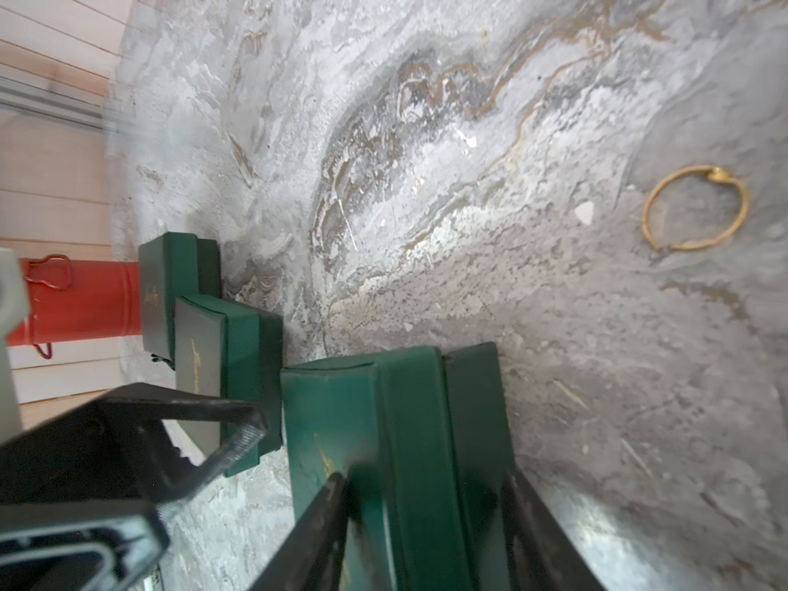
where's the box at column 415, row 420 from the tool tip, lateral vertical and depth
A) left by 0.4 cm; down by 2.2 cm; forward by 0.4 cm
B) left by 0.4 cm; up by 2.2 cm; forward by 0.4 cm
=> B
